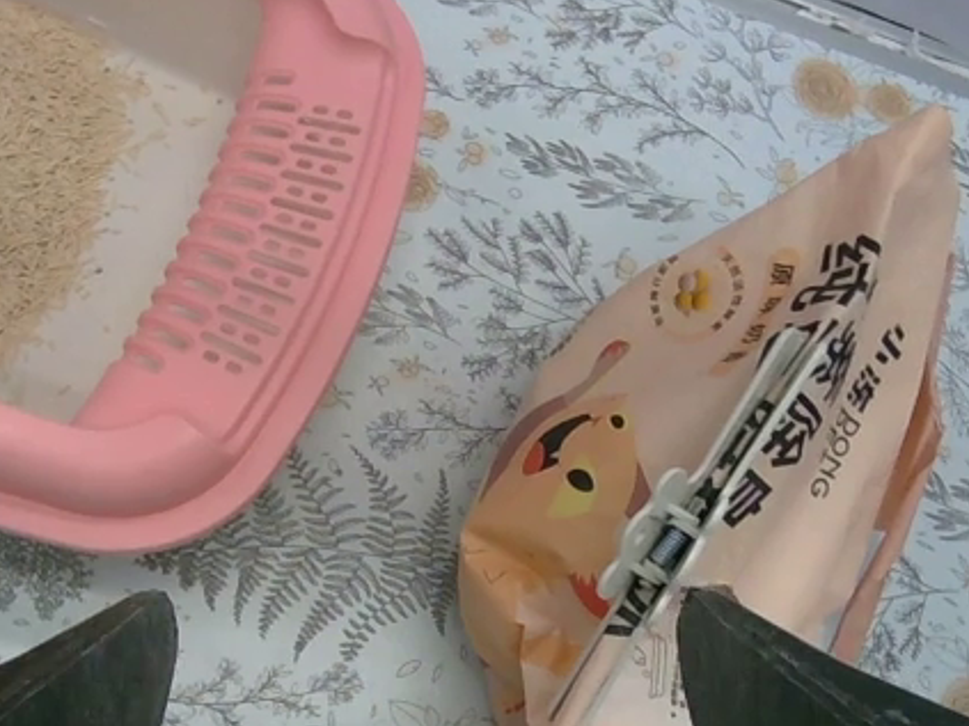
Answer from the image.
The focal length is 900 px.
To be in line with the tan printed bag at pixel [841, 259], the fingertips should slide 13.2 cm to the right.
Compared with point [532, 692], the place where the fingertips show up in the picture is higher.
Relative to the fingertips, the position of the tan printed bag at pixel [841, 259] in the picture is higher.
